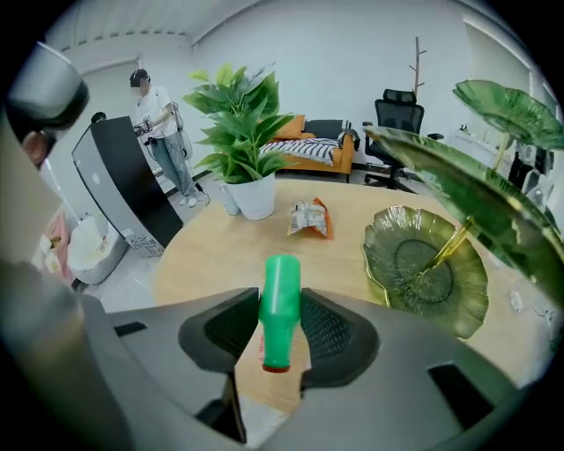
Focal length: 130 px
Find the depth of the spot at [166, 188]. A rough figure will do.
184 centimetres

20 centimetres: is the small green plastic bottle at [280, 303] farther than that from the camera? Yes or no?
no

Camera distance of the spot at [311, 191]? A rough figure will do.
37 centimetres

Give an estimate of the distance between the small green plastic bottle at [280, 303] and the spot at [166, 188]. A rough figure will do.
272 centimetres

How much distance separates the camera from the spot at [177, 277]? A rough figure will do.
21 centimetres

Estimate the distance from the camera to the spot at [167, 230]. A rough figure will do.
95 centimetres

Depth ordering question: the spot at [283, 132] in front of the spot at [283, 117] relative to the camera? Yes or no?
no

